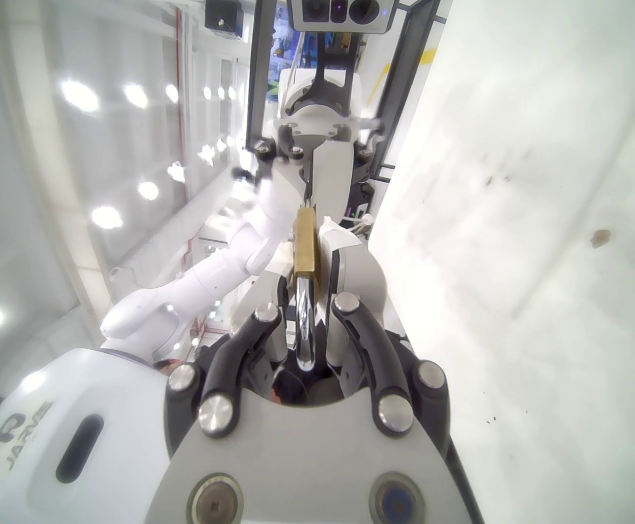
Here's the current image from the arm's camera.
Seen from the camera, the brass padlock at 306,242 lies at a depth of 113 millimeters.
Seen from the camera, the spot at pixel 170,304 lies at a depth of 462 millimeters.
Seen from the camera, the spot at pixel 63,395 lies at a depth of 249 millimeters.
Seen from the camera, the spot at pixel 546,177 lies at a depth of 196 millimeters.
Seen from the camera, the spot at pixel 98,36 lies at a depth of 2703 millimeters.
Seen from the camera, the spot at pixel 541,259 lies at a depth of 193 millimeters.
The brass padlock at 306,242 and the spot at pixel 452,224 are 280 millimeters apart.
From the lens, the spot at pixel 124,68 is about 3191 millimeters away.
